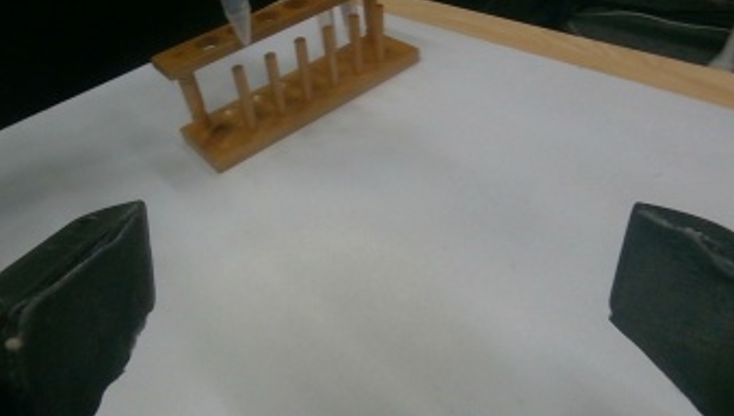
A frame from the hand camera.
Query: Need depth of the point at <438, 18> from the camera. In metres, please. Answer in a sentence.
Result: It's roughly 0.599 m from the lens.
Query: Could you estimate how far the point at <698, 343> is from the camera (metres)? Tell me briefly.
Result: Estimated at 0.075 m.
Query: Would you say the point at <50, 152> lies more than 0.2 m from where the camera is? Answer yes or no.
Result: yes
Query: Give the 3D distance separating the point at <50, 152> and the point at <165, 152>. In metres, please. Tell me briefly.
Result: Looks like 0.120 m.
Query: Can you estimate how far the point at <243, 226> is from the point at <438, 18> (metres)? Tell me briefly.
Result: 0.407 m or so.
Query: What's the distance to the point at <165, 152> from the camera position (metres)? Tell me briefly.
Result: Maybe 0.408 m.
